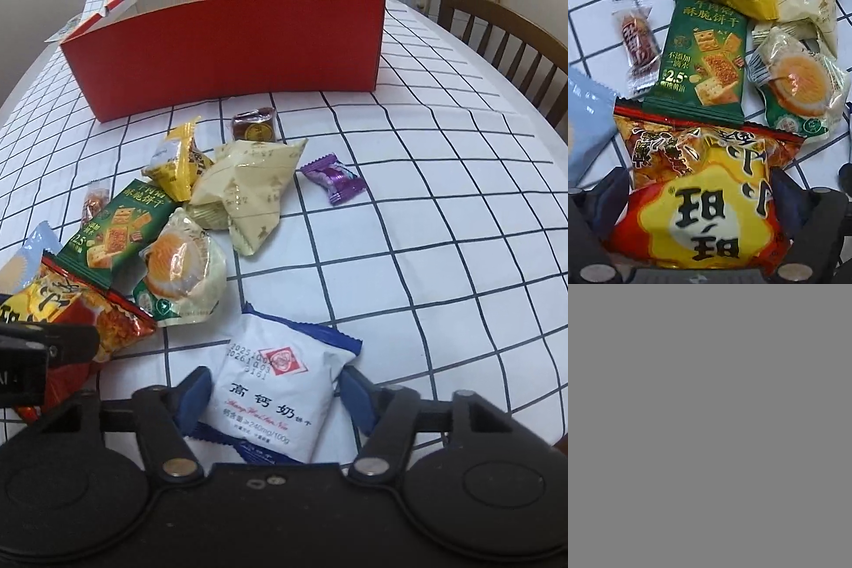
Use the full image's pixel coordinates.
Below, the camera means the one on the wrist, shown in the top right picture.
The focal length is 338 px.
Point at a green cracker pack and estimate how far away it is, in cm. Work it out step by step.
Location: (705, 59)
Edge pixels: (663, 51), (745, 64)
Size in the image = sqrt((745 - 663)^2 + (64 - 51)^2) = 83 px
Real size ≈ 4.8 cm
Distance from the camera = focal length * real size / size in the image = 338 * 4.8 / 83 = 19.5 cm
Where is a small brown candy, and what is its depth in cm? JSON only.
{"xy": [637, 42], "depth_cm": 21.0}
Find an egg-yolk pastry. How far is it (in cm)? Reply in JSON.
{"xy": [798, 87], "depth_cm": 18.1}
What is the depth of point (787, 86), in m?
0.183
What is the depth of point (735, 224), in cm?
11.7
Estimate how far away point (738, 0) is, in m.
0.205
